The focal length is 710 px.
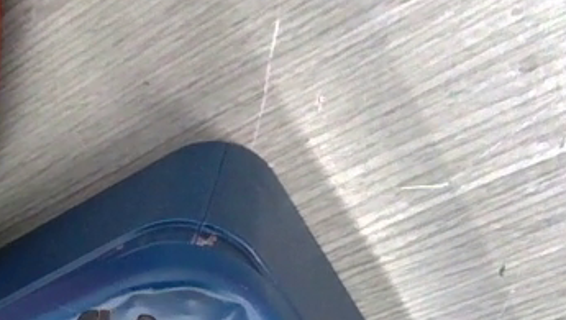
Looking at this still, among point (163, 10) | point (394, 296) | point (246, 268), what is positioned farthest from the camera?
point (394, 296)

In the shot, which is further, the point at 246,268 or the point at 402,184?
the point at 402,184

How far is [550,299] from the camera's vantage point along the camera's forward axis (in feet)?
0.755

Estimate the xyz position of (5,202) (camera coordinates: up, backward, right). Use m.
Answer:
(-0.013, -0.224, -0.091)

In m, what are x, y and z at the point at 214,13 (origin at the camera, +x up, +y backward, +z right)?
(0.040, -0.200, -0.020)

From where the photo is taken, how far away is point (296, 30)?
20.1 centimetres

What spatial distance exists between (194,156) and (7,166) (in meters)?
0.064

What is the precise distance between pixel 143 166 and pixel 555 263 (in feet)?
0.407

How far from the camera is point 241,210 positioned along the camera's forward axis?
17.4 cm

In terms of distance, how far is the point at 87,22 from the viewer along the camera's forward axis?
0.201 metres

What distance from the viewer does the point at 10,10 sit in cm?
20.0

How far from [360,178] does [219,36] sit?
0.058 metres

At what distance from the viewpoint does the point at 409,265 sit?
227 mm

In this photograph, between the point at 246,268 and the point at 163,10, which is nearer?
the point at 246,268

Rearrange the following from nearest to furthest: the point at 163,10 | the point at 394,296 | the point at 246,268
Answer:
the point at 246,268
the point at 163,10
the point at 394,296

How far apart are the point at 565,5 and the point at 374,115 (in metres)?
0.051

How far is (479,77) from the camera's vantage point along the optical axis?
0.205 m

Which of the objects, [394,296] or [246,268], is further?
[394,296]

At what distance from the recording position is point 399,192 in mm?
218

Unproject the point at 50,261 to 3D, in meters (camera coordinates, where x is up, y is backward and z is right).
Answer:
(-0.027, -0.185, -0.063)

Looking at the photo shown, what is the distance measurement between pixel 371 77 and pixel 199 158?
5.1cm

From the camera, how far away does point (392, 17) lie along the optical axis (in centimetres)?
20.0

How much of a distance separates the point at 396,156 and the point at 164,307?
3.52 inches
